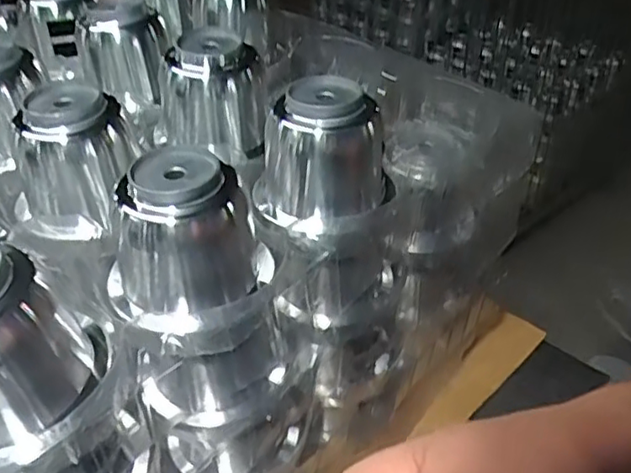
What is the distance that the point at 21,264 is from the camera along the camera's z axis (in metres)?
0.277

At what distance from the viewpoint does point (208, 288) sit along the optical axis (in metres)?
0.344

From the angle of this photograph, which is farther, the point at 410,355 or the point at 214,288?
the point at 410,355

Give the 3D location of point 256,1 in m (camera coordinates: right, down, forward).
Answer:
(-0.053, -0.209, 0.578)

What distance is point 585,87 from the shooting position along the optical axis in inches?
93.06

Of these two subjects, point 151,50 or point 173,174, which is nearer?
point 173,174

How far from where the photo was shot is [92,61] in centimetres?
51.3

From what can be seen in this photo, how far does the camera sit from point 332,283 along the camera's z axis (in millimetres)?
415

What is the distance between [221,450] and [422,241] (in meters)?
0.209

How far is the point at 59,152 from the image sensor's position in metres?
0.380

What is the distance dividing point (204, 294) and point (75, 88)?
0.154 m

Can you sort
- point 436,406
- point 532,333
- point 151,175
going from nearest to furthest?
point 151,175, point 436,406, point 532,333

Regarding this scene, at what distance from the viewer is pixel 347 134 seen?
14.79 inches

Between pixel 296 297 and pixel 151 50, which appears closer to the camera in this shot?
pixel 296 297

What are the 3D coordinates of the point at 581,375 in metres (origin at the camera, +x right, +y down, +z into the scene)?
(0.259, 0.135, 0.632)

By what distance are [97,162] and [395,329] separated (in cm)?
27.8

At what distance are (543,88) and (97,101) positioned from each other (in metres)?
2.101

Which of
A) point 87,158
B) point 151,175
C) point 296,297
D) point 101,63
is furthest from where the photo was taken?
point 101,63

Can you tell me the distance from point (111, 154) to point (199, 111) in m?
0.077

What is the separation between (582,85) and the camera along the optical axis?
2388 mm

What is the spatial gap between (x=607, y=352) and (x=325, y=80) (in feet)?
5.082

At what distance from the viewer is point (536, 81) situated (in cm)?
227.2

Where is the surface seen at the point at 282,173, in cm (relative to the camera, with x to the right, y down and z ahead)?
(-2.0, -3.8, 39.9)
